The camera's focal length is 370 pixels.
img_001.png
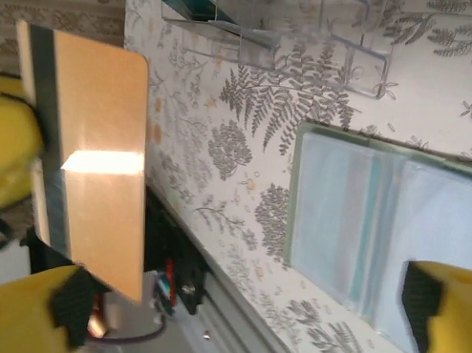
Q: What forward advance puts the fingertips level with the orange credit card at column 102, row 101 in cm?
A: Approximately 2.6 centimetres.
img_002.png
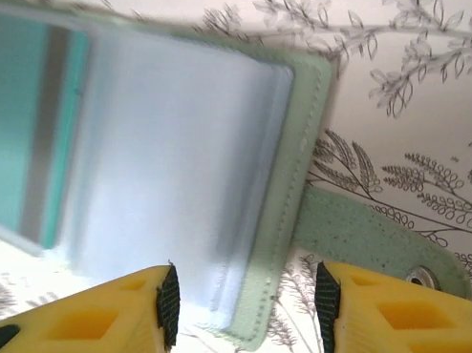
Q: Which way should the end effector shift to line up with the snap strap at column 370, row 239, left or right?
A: Right.
